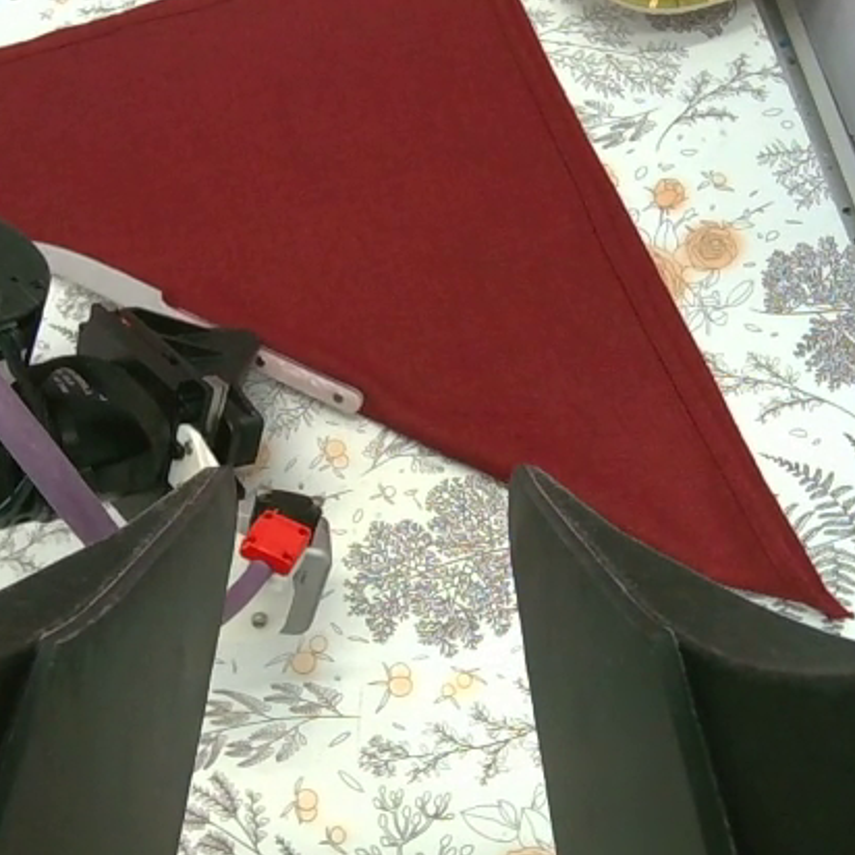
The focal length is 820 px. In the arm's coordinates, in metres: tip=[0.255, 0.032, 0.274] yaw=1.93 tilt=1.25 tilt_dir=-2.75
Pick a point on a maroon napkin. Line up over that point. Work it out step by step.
Maroon napkin: pixel (326, 146)
Spot straight below the gripper: (436, 619)
Error right in the image: about -0.059 m
Error up in the image: about 0.273 m
Image right, in the arm's axes = (cos(yaw), sin(yaw)) = (cos(1.93), sin(1.93)) = (-0.352, 0.936)
Image up, in the arm's axes = (-sin(yaw), cos(yaw)) = (-0.936, -0.352)
Move = error right * image right + error up * image up = -0.059 * (-0.352, 0.936) + 0.273 * (-0.936, -0.352) = (-0.235, -0.151) m
New position = tip + move = (0.255, 0.032) + (-0.235, -0.151) = (0.020, -0.119) m
Length of the move = sqrt((-0.235)^2 + (-0.151)^2) = 0.279 m
Lined up already (within 0.02 m)? 0.279 >= 0.02, so no
